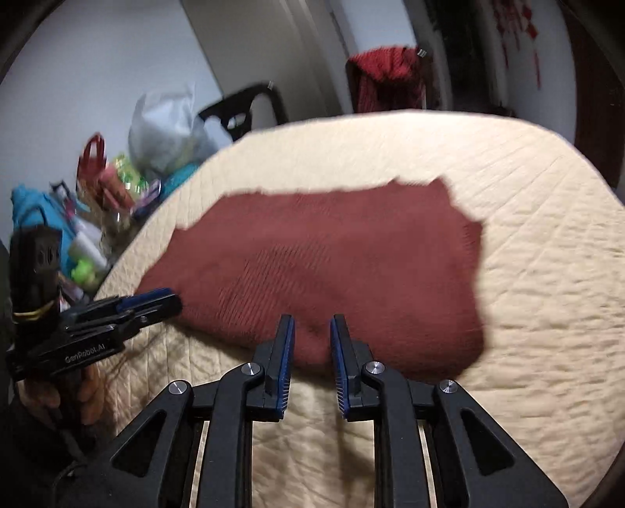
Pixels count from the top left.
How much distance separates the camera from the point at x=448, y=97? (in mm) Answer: about 2146 mm
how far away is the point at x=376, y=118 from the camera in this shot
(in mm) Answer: about 450 mm
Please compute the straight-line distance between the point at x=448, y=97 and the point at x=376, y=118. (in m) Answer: about 2.94 m
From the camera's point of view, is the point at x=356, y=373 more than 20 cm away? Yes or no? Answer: no
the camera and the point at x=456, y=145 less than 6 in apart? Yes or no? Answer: no
